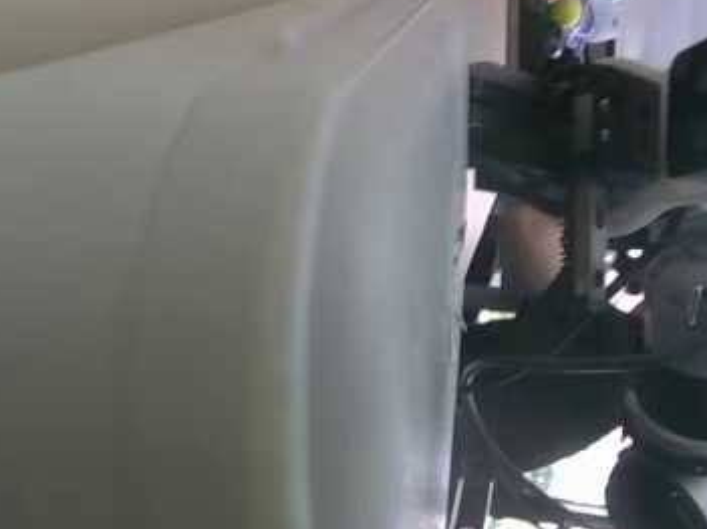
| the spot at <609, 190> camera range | 0.27 m |
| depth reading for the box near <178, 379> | 0.06 m |
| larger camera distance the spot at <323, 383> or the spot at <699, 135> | the spot at <699, 135> |
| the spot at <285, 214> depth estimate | 0.06 m |
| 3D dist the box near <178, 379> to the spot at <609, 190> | 0.24 m |
